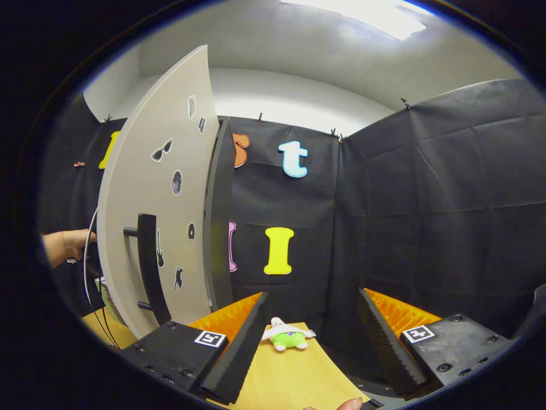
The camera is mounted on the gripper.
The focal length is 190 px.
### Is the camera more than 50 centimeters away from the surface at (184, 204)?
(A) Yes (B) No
(B)

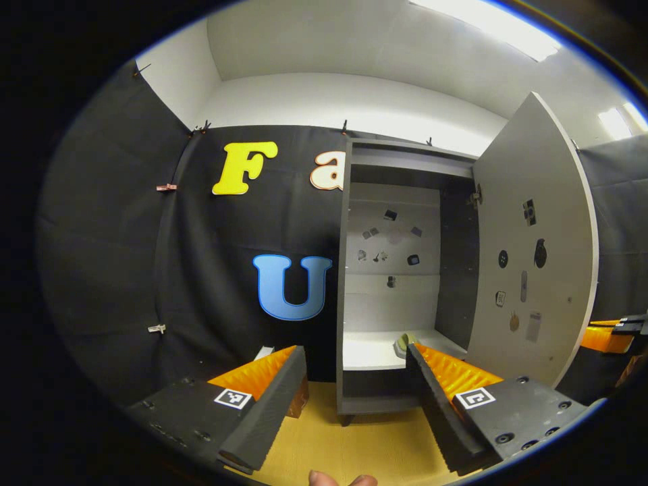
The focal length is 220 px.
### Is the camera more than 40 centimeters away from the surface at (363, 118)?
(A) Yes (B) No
(A)

